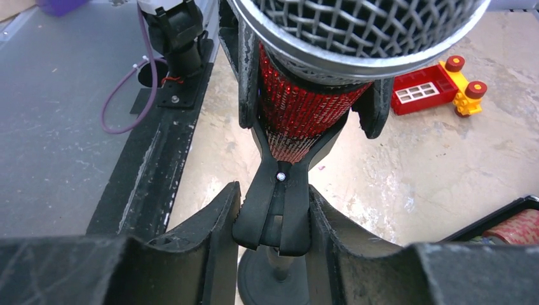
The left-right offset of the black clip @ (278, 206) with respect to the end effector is 0.003 metres to the right.
